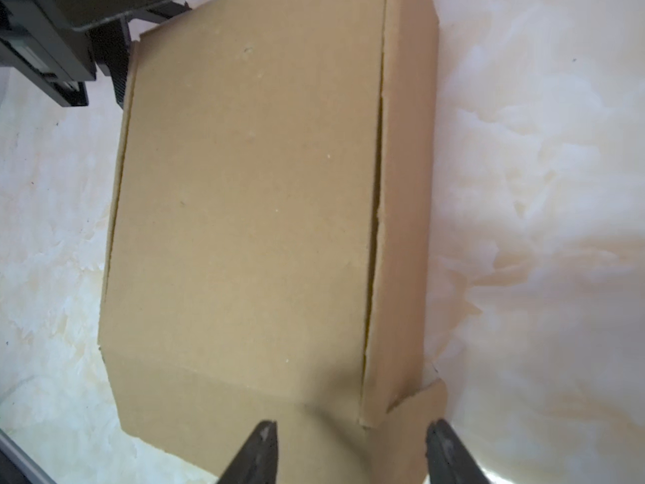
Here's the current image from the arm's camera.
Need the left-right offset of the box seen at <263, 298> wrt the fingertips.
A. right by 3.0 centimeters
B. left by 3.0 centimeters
B. left by 3.0 centimeters
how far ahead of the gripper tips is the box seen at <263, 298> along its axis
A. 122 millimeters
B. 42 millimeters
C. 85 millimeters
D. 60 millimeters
B. 42 millimeters
